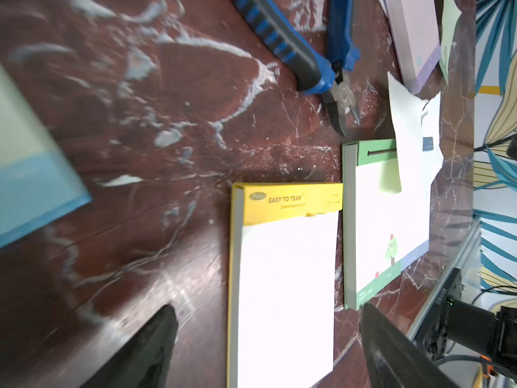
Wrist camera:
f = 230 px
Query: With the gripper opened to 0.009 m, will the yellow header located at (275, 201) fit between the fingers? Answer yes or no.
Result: no
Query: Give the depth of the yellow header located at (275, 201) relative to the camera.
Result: 0.137 m
